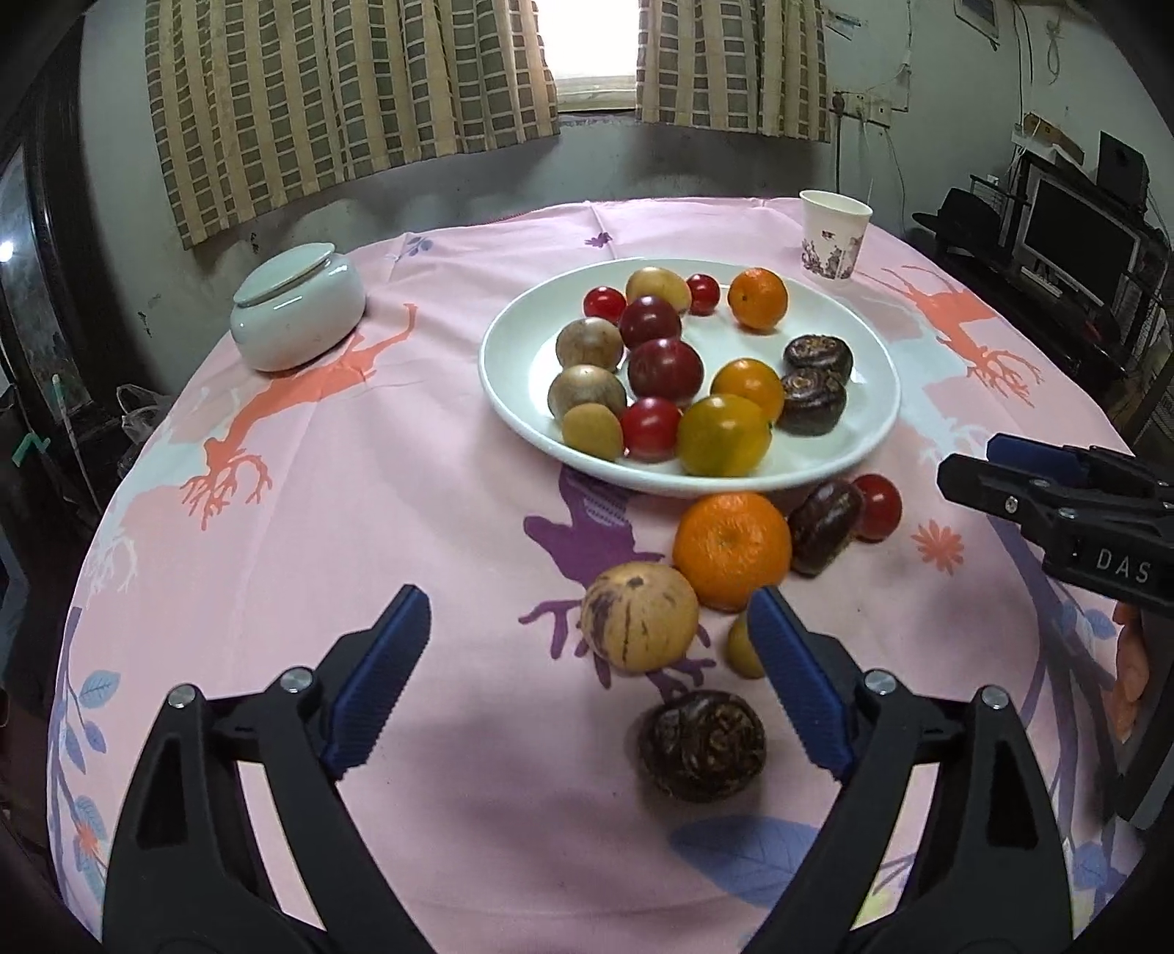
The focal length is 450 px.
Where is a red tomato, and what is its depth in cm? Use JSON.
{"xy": [878, 505], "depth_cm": 17.3}
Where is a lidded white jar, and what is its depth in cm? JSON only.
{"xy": [296, 309], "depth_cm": 30.4}
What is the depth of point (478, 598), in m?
0.184
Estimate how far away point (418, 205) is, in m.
0.842
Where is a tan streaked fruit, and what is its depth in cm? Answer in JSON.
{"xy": [638, 616], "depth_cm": 13.9}
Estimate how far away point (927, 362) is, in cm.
27.3
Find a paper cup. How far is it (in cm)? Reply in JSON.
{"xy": [835, 233], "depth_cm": 32.3}
